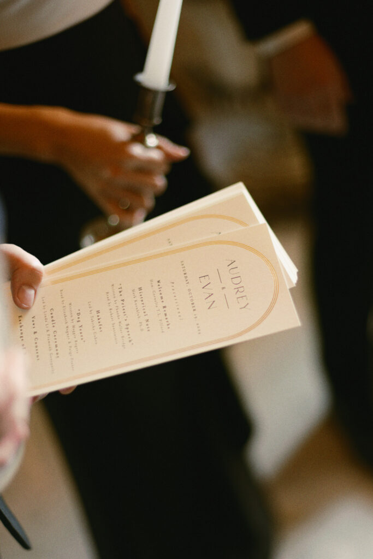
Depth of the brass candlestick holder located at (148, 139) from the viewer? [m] 0.585 meters or so.
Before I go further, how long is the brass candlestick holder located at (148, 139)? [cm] I'd say 16.5 centimeters.
